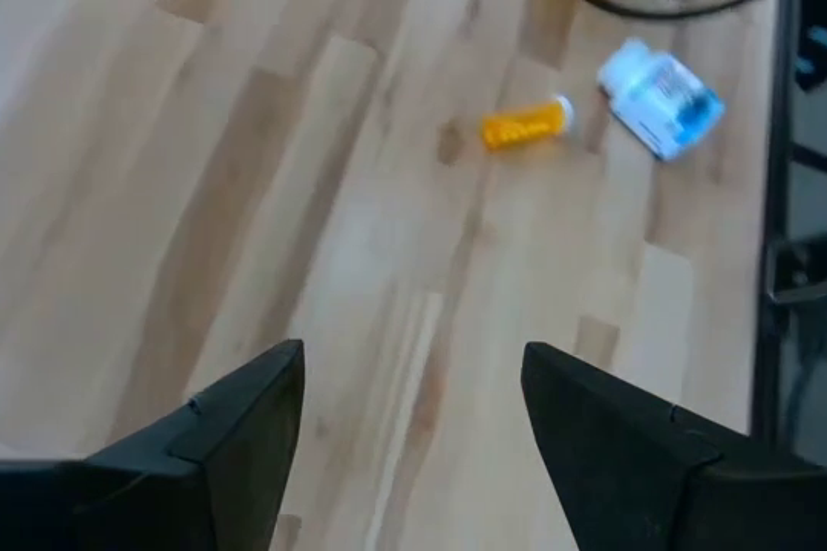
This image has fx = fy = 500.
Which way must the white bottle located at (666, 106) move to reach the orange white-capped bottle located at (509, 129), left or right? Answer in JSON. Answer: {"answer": "left"}
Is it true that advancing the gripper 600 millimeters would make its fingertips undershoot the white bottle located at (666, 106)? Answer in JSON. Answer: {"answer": false}
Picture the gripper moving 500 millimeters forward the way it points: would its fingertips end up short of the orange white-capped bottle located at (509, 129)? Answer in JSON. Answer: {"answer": false}
